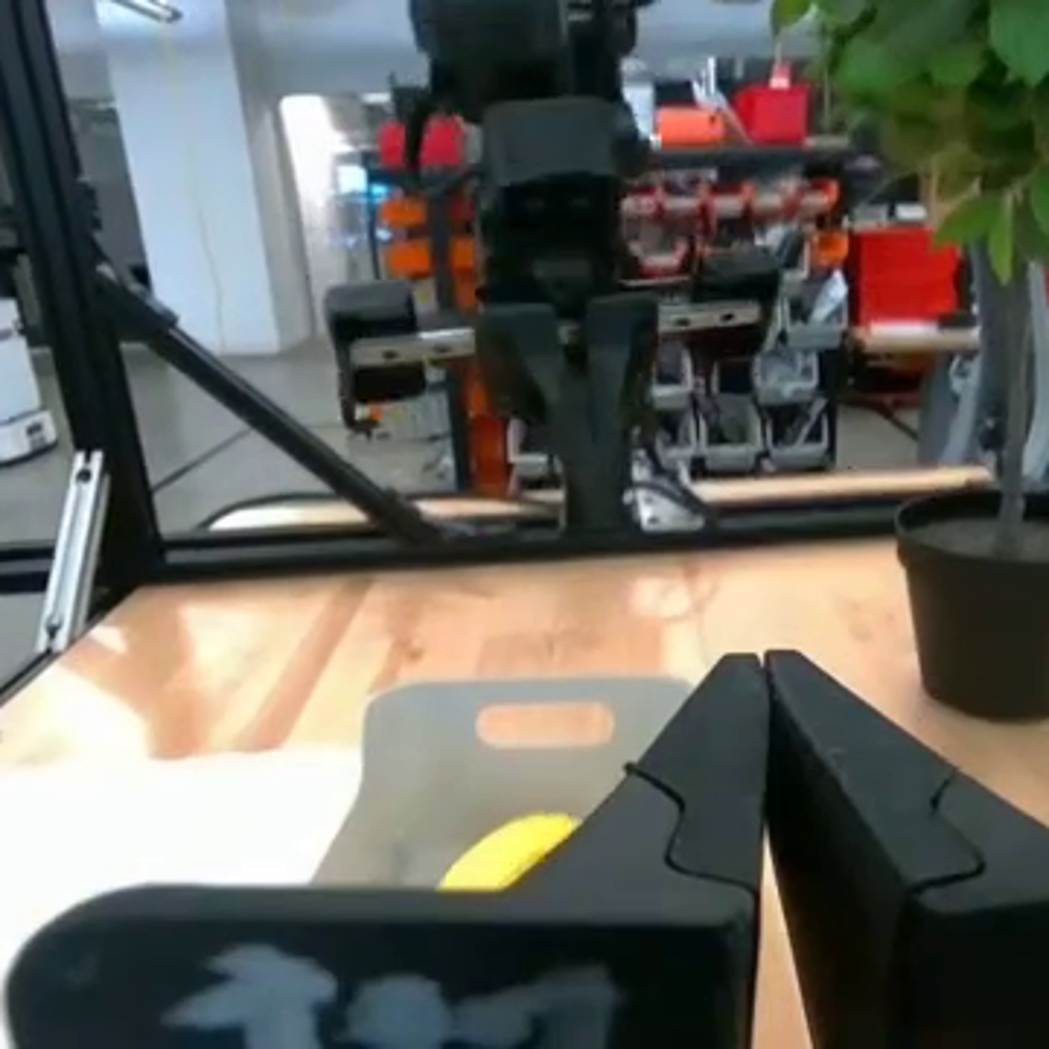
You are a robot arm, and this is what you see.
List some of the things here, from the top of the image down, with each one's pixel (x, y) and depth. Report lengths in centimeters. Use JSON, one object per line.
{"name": "red storage bin", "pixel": [779, 112], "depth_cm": 240.4}
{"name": "red storage bin", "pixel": [896, 272], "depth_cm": 255.4}

